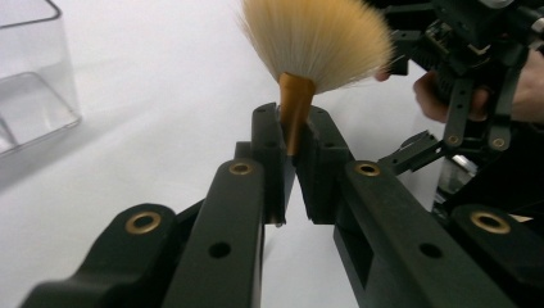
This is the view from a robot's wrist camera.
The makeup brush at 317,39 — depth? 8.3 cm
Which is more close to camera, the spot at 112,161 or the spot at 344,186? the spot at 344,186
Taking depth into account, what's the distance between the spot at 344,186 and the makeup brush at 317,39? 4.4 cm
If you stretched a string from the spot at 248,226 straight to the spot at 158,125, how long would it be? 19.4 cm
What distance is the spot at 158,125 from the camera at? 22.8 cm
